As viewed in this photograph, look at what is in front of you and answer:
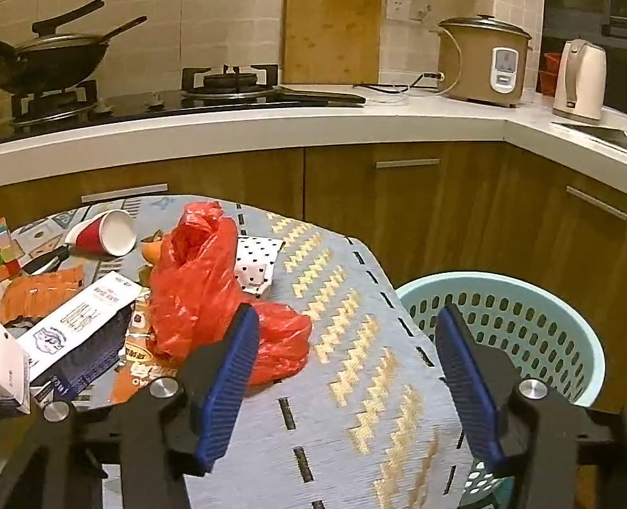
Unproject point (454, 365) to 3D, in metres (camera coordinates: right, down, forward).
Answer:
(0.037, 0.031, 0.096)

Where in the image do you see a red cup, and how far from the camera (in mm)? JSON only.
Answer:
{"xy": [105, 234], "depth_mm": 380}

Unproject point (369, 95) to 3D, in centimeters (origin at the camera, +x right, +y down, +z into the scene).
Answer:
(12.9, -37.5, 85.2)

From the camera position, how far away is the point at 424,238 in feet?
2.630

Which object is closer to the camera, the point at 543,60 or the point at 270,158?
the point at 270,158

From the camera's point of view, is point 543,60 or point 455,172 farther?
point 543,60

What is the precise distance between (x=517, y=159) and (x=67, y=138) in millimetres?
838

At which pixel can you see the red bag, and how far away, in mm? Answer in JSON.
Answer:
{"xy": [208, 290], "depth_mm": 230}

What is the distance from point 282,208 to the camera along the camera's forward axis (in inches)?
25.70

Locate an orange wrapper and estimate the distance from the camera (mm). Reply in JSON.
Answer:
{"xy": [39, 293], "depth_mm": 310}

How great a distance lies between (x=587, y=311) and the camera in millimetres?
603

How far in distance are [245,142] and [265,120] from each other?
44 millimetres

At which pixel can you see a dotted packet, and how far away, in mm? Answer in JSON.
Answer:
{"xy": [258, 268], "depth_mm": 305}

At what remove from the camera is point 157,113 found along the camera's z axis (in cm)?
56.8

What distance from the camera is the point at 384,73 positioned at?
45.81 inches

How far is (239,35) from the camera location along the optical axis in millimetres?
968

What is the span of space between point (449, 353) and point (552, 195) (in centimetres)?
70.7

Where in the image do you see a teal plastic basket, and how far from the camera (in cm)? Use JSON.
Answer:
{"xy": [514, 321], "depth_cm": 47.9}

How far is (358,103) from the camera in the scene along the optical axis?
659 millimetres

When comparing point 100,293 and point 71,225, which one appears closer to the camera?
point 100,293

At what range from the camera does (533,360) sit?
45.8 centimetres

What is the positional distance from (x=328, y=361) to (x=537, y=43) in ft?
4.623
